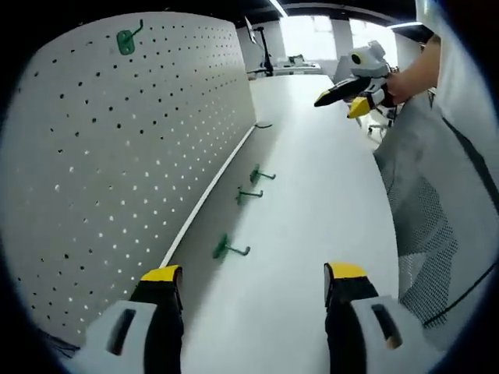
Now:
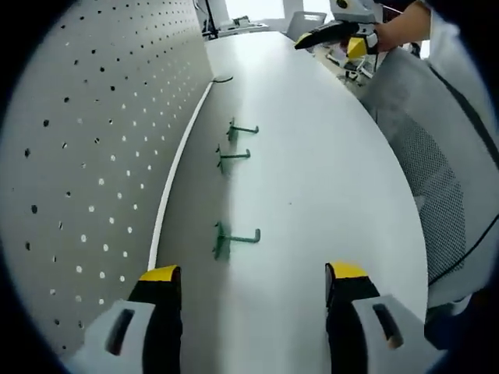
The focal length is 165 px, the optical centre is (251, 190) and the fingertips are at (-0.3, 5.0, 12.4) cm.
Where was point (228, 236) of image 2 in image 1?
[228, 246]
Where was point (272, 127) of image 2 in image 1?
[290, 174]
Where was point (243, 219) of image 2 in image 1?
[242, 238]
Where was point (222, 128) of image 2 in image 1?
[248, 171]
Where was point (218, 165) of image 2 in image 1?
[236, 198]
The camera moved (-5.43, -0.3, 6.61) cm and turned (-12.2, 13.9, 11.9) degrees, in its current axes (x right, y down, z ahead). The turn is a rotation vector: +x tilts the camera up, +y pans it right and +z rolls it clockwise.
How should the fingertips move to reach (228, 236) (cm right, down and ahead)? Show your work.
Same point in image 1: (228, 246)
Lens distortion: small
Without the rotation = (228, 246) rotated by (12.2, -13.9, -11.9) degrees = (196, 219)
Disparity in x = 196 - 228 = -32 px
Pixels from centre = 196 - 251 = -55 px
Depth = (focal length * move right - pixels from centre * move ahead) / disparity = (165 * (-5.43) - (-55) * 6.61) / (-32) = (-895.95 - (-363.55)) / (-32) = -532.4 / (-32) = 16.6 cm
Right of the camera ~ -2.4 cm
Down from the camera ~ 4.8 cm
Offset = (right, down, depth) - fingertips = (-2.4, 4.8, 16.6) - (-0.3, 5.0, 12.4) = (-2.1, -0.2, 4.2) cm
If I closed now, would that point be between the fingertips? no
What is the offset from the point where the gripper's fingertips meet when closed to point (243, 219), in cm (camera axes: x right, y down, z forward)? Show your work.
Same point in image 1: (242, 238)
Lens distortion: small
Without the rotation = (242, 238) rotated by (12.2, -13.9, -11.9) degrees = (208, 208)
Disparity in x = 208 - 243 = -35 px
Pixels from centre = 208 - 251 = -43 px
Depth = (focal length * move right - pixels from centre * move ahead) / disparity = (165 * (-5.43) - (-43) * 6.61) / (-35) = (-895.95 - (-284.23)) / (-35) = -611.72 / (-35) = 17.5 cm
Right of the camera = (x - centre x) * depth / focal length = (243 - 251) * 17.5 / 165 = -0.8 cm
Down from the camera = (y - centre y) * depth / focal length = (219 - 190) * 17.5 / 165 = 3.1 cm
Offset = (right, down, depth) - fingertips = (-0.8, 3.1, 17.5) - (-0.3, 5.0, 12.4) = (-0.5, -1.9, 5.1) cm
If I closed now, would that point be between the fingertips? no
